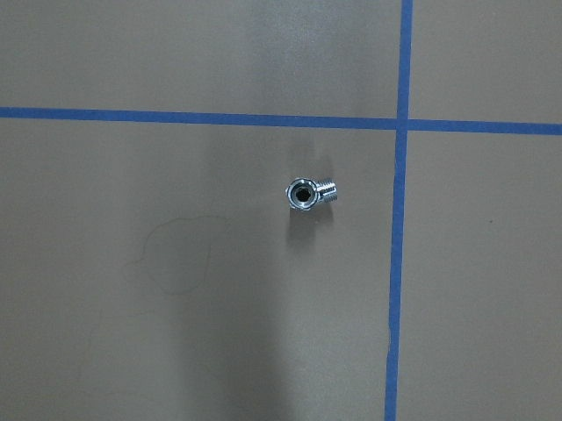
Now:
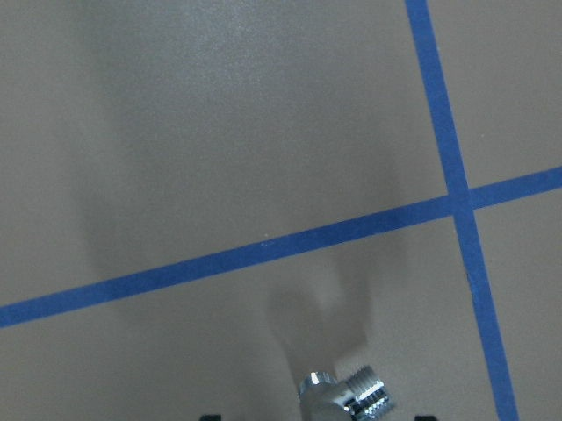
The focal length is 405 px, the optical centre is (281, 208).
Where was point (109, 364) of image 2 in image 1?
[202, 155]
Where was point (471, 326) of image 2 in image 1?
[390, 190]
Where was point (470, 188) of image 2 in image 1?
[409, 118]
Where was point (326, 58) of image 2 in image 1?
[353, 34]
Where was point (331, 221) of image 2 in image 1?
[332, 115]
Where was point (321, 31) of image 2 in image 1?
[354, 21]
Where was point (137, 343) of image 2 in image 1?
[219, 149]
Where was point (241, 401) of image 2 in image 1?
[261, 193]
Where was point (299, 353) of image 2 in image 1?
[297, 178]
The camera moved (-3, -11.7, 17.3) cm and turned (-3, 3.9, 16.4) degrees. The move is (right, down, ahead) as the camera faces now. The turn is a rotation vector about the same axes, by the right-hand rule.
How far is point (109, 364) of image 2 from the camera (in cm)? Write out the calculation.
Same point in image 1: (202, 155)
Lens distortion: small
Without the rotation = (202, 155) rotated by (3, -3.9, -16.4) degrees = (157, 162)
Shift in y = 162 - 364 = -202 px
Pixels from centre = 162 - 208 = -46 px
Depth = (focal length · move down - pixels from centre · move ahead) / shift = (405 · (-11.7) - (-46) · 17.3) / (-202) = (-4738.5 - (-795.8)) / (-202) = -3942.7 / (-202) = 19.5 cm
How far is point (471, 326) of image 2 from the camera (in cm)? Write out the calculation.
Same point in image 1: (390, 190)
Lens distortion: small
Without the rotation = (390, 190) rotated by (3, -3.9, -16.4) degrees = (349, 143)
Shift in y = 143 - 326 = -183 px
Pixels from centre = 143 - 208 = -65 px
Depth = (focal length · move down - pixels from centre · move ahead) / shift = (405 · (-11.7) - (-65) · 17.3) / (-183) = (-4738.5 - (-1124.5)) / (-183) = -3614 / (-183) = 19.7 cm
